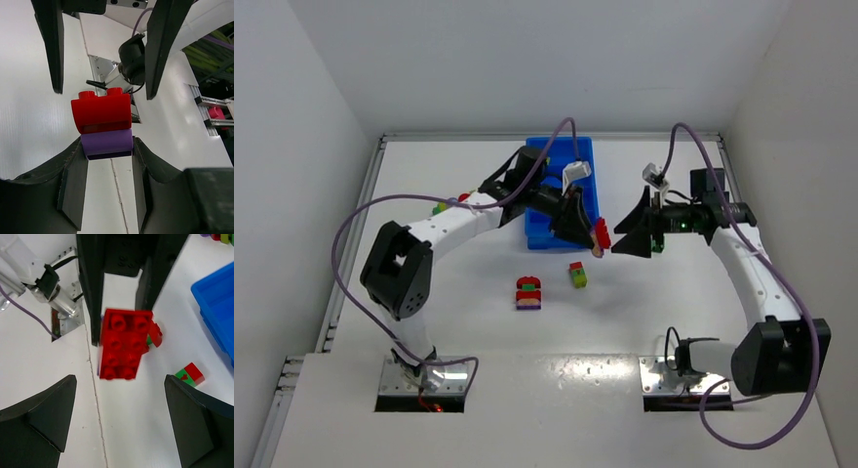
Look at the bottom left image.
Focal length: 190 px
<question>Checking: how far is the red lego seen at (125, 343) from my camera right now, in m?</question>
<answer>Around 0.137 metres</answer>
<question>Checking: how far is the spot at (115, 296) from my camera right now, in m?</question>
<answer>Around 0.557 metres</answer>
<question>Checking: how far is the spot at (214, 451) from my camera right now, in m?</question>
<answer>Around 0.072 metres</answer>
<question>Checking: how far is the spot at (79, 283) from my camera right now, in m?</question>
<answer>Around 0.653 metres</answer>
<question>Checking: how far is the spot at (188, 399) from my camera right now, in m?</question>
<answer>Around 0.100 metres</answer>
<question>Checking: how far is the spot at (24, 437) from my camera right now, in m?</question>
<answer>Around 0.074 metres</answer>
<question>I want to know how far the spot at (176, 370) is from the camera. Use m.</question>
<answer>Around 0.381 metres</answer>
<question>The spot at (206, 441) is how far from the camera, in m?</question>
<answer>Around 0.079 metres</answer>
